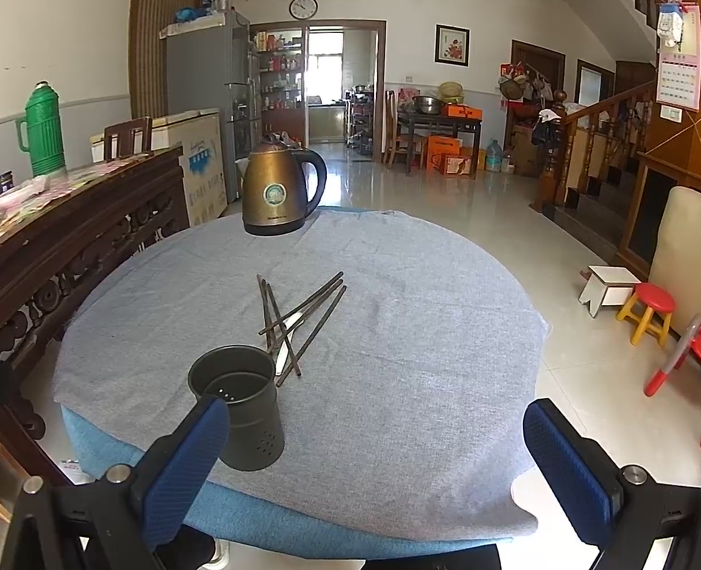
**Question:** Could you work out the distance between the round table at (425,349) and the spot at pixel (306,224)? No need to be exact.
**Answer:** The straight-line distance between the round table at (425,349) and the spot at pixel (306,224) is 53 cm.

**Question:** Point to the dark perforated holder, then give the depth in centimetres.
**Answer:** (241,407), 27 cm

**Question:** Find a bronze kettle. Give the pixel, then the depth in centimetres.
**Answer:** (281,194), 80 cm

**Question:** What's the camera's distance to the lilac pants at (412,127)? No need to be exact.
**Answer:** The camera can't see the lilac pants from here.

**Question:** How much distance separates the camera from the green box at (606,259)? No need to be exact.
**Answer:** There isn't a green box in this view.

